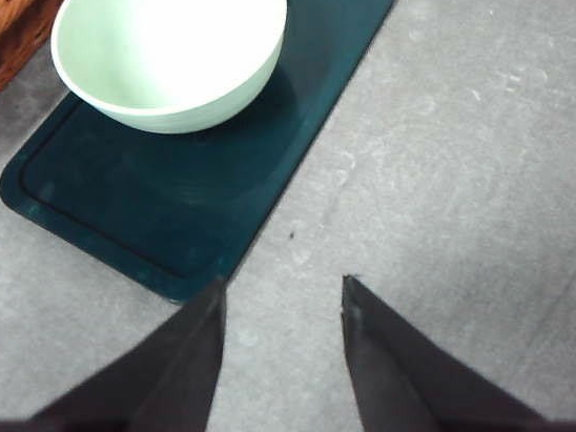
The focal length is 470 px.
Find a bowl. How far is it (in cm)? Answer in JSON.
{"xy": [168, 27], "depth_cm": 32.1}
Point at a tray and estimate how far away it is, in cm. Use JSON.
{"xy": [147, 212], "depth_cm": 27.9}
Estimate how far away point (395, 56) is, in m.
0.32
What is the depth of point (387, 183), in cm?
27.6
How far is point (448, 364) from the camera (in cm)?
8.1
